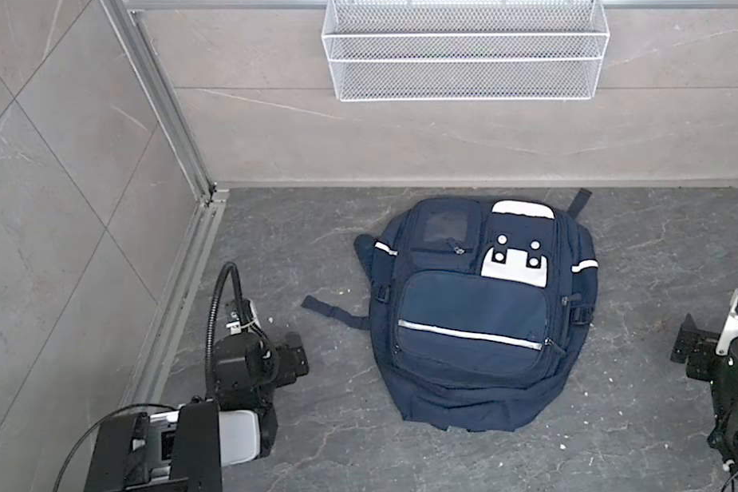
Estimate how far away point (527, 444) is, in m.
0.885
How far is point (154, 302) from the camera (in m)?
1.092
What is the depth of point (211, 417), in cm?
50.1
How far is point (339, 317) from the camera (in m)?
1.020
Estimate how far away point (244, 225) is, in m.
1.169
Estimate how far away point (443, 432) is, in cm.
89.5
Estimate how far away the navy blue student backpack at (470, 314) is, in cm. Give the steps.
Endpoints: (344, 322), (595, 305)
Physical size ~ 43.6 cm
Apparent size = sqrt((595 - 344)**2 + (322 - 305)**2) = 252 px
Focal length ~ 580 px
Depth = focal length * physical size / apparent size = 580 * 43.6 / 252 = 100.3 cm
